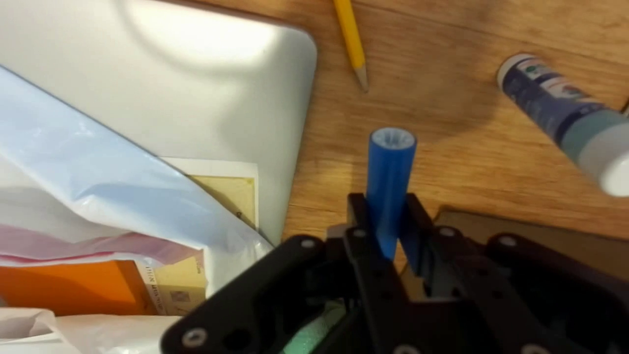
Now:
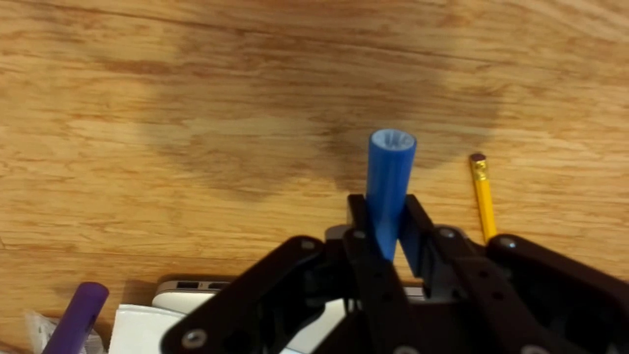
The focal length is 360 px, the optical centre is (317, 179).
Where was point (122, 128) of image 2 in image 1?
out of view
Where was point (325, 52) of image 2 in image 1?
out of view
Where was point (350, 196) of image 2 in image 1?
on the gripper
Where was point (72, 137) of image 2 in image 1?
out of view
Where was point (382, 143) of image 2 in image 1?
moved
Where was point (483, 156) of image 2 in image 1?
out of view
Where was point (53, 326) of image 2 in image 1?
out of view
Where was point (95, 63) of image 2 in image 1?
out of view
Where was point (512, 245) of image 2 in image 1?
on the gripper
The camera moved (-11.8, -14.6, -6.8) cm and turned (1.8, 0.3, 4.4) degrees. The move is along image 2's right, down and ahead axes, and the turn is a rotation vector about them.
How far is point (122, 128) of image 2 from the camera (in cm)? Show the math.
Match in image 1: out of view, so can't triangulate
Estimated depth ≈ 16.9 cm
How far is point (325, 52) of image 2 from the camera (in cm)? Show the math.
Match in image 1: out of view, so can't triangulate
Estimated depth ≈ 15.4 cm
